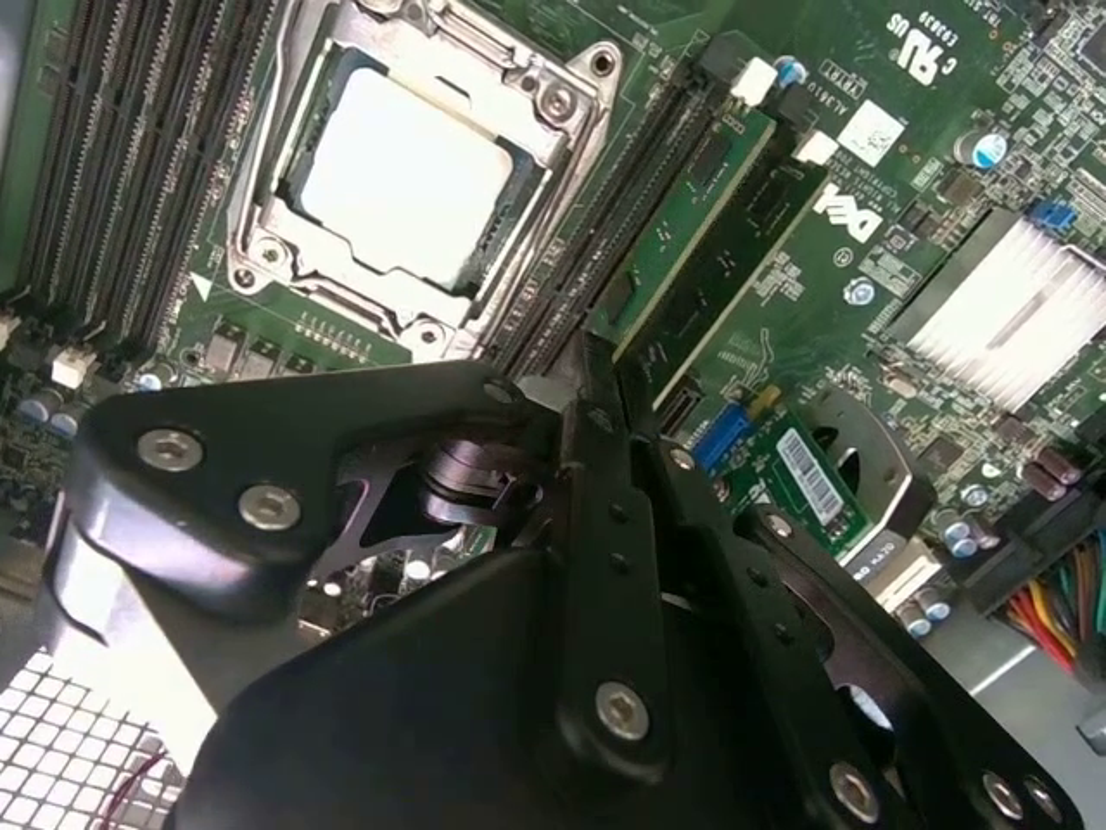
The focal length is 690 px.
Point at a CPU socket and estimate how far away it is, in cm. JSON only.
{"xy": [424, 151], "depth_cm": 16.5}
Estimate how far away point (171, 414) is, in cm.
7.8
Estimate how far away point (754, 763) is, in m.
0.072
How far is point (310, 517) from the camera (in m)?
0.075
